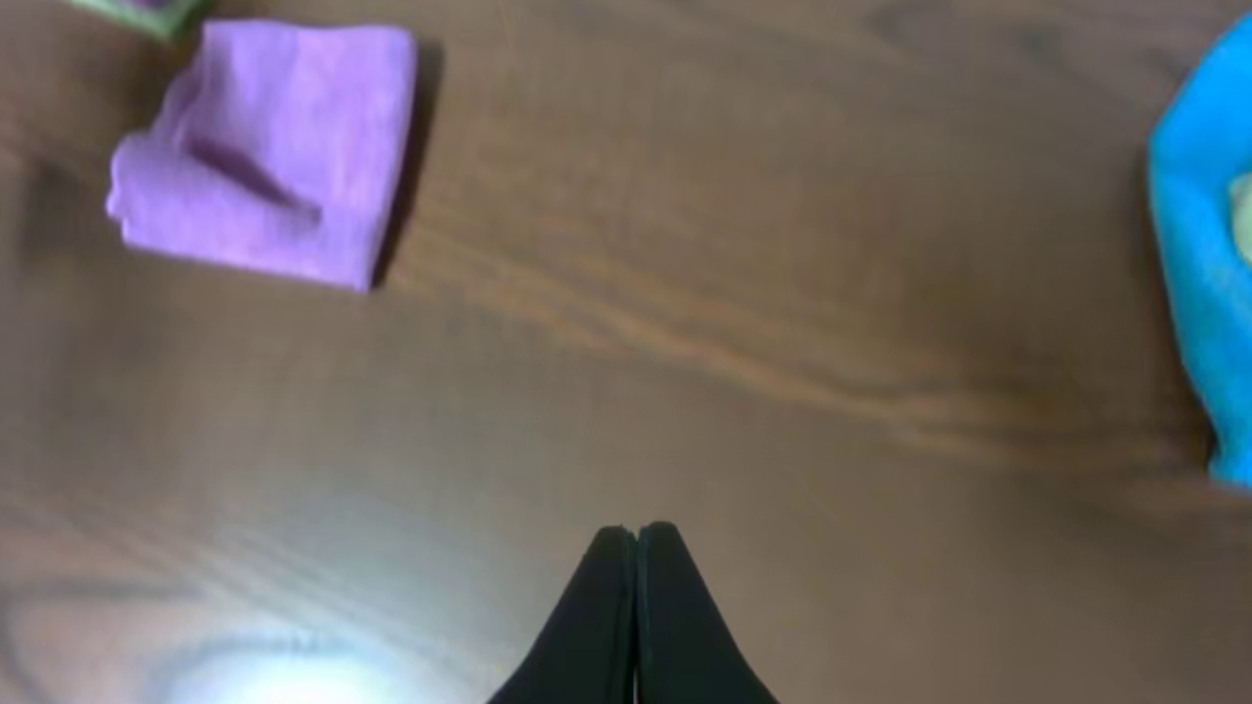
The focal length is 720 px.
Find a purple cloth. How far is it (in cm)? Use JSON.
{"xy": [256, 179], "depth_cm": 41.3}
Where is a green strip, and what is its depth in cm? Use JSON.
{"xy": [155, 20], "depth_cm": 45.2}
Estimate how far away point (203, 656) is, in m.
0.34
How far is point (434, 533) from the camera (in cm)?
35.9
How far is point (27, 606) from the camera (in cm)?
35.4
